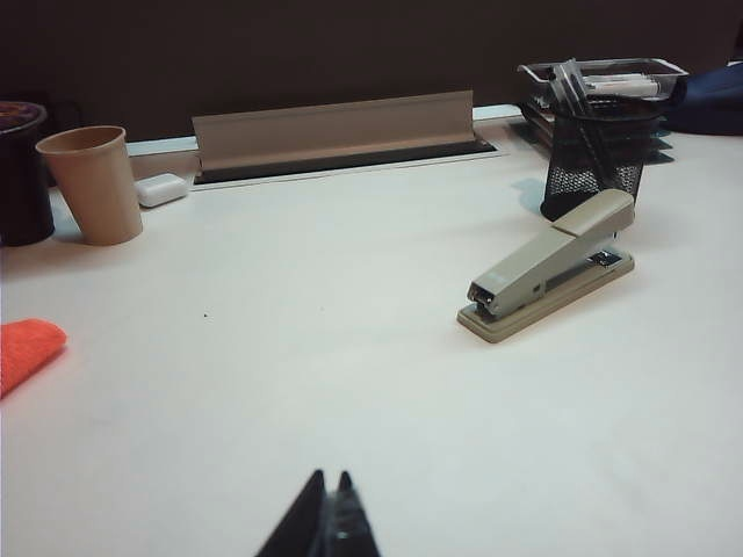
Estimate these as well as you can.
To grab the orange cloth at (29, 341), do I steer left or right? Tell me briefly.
Looks like left.
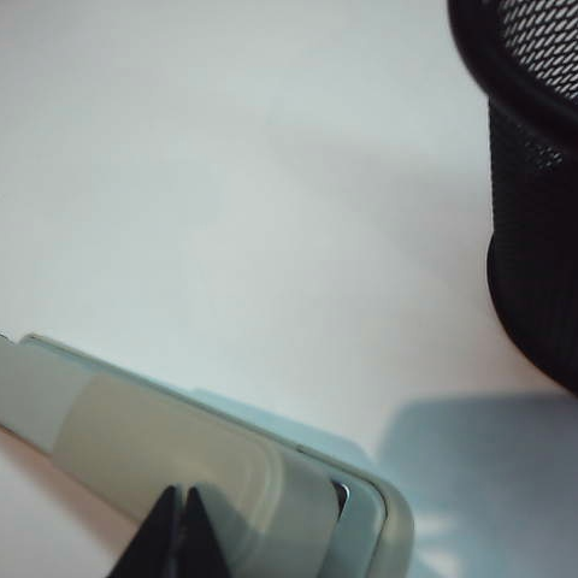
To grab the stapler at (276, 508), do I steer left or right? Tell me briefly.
Looks like right.
